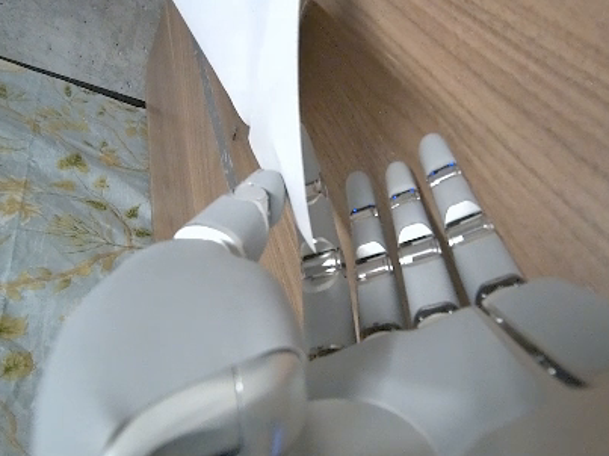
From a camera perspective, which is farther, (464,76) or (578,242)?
(464,76)

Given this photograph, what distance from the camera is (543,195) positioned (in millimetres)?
129

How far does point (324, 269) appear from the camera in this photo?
110 millimetres

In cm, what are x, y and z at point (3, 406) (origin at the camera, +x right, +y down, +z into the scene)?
(-29.7, 16.5, 35.4)

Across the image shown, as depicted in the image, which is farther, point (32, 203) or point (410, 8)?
point (32, 203)

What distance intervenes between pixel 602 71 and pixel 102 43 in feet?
3.407

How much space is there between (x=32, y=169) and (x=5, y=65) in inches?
11.92

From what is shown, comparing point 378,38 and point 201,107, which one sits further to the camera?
point 201,107

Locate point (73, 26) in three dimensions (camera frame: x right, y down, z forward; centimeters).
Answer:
(-52.5, -42.2, 85.5)

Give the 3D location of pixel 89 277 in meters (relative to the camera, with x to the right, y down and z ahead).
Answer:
(-0.302, 0.066, 0.506)

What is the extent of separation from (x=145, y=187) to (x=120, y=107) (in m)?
0.268

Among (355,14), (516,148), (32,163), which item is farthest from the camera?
(32,163)

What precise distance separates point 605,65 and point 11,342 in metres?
0.551

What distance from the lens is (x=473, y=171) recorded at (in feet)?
0.510

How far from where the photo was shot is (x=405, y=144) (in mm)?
192

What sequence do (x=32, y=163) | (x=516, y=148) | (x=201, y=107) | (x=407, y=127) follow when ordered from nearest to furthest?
(x=516, y=148) < (x=407, y=127) < (x=201, y=107) < (x=32, y=163)

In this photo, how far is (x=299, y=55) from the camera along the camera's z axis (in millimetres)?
307

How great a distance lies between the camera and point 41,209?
0.551m

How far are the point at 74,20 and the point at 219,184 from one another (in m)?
0.723

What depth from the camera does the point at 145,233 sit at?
0.622 meters

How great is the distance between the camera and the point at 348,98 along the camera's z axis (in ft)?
0.796

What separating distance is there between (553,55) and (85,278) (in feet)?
1.853

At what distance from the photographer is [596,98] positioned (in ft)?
0.397
